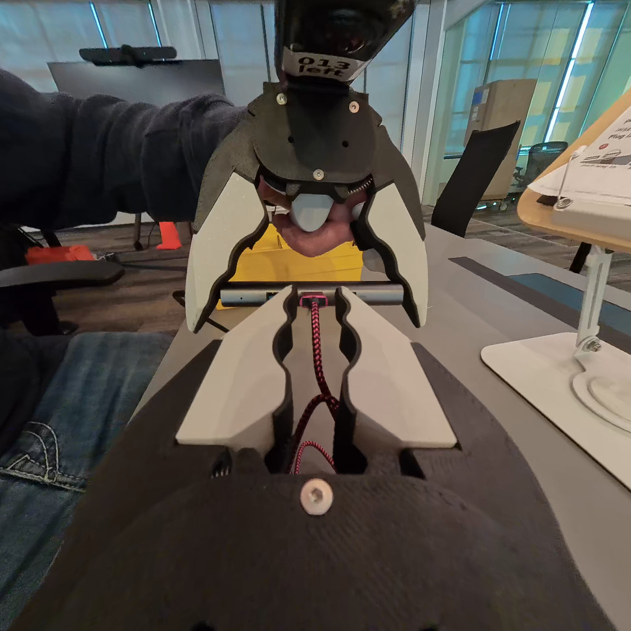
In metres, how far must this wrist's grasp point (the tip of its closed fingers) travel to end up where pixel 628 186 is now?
0.277

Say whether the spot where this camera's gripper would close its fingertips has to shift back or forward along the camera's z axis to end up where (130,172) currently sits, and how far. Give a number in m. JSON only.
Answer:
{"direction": "forward", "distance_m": 0.119}

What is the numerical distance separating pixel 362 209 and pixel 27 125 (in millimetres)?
339

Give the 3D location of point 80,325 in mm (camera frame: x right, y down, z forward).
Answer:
(-1642, 68, 1846)

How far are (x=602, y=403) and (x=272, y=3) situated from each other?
219.76 inches

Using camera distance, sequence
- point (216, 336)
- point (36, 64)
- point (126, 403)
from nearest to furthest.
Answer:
point (126, 403) → point (216, 336) → point (36, 64)

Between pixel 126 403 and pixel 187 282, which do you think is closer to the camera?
pixel 187 282

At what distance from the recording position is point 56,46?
353.9 centimetres

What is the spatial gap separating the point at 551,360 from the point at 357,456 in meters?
0.271

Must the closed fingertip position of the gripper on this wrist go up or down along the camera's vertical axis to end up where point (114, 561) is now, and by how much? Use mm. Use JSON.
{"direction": "down", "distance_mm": 54}

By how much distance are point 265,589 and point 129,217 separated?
553.7cm

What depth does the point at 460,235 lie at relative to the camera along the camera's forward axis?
1.098 m

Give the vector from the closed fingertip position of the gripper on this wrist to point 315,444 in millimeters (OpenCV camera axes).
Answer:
(-1, 127, 78)

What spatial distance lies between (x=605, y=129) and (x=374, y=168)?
0.979 feet

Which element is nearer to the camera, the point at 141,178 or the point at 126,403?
the point at 141,178

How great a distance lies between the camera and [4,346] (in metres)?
0.283

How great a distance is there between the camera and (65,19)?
3.433 m

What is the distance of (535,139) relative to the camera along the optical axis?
15.021 ft

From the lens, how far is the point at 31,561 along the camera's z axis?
21.0 centimetres

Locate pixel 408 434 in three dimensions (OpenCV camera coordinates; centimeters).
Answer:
(2.3, 2.9, 6.5)

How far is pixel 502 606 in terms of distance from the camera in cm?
3.8

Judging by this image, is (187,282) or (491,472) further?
(187,282)

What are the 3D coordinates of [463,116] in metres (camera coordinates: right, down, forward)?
(2.443, -3.289, 4.368)

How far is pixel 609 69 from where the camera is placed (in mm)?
4151

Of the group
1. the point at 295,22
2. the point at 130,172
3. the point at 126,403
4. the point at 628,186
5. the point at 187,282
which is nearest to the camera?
the point at 295,22

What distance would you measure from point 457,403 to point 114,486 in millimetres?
83

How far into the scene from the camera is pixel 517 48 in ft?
13.275
